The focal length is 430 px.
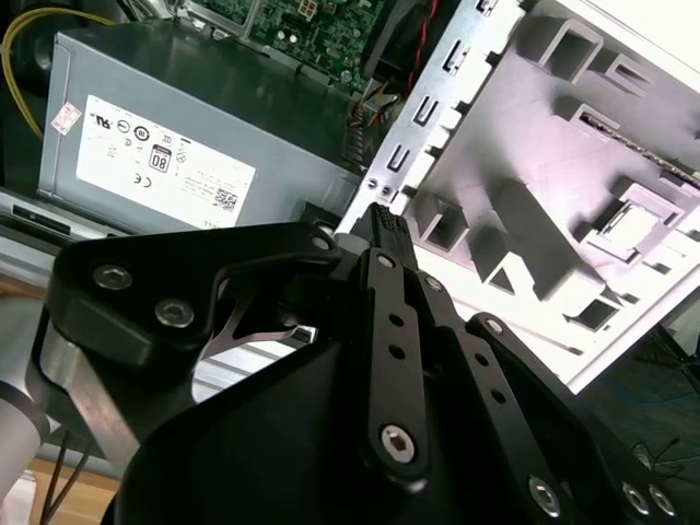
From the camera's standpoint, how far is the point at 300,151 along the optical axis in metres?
0.197

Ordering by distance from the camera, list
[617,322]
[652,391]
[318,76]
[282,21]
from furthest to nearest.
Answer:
[652,391] → [617,322] → [318,76] → [282,21]

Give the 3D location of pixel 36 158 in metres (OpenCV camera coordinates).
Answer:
(-0.177, -0.058, 0.243)

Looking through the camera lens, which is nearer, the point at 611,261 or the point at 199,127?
the point at 199,127

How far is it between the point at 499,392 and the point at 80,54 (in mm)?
203

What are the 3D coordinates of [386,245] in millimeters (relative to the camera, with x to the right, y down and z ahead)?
(12, -5, 139)

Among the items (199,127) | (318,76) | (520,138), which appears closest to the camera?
(199,127)

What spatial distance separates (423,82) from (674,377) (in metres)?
2.005

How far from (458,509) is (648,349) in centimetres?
187.4

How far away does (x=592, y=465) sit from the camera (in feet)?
0.269

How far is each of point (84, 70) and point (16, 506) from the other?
104.9 centimetres

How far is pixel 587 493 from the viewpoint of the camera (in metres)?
0.080

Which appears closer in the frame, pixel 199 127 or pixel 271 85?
pixel 199 127

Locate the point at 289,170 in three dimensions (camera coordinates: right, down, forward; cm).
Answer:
(-2.8, -4.2, 20.2)

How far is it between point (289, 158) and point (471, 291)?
11.32 inches

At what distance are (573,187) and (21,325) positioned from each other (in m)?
0.534

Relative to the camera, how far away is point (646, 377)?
65.18 inches

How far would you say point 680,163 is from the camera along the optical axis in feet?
1.131

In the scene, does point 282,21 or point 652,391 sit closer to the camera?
point 282,21

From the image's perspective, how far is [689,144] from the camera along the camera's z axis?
339 mm

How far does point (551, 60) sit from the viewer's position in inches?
11.97

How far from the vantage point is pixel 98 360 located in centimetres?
7.3

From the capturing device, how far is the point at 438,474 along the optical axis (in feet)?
0.231
